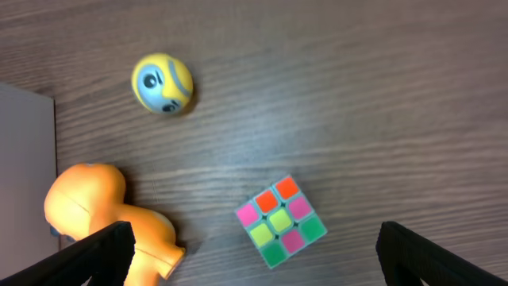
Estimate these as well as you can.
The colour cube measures 5.5 centimetres across.
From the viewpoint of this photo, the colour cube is 20.9 centimetres away.
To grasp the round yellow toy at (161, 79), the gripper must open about 5.7 centimetres.
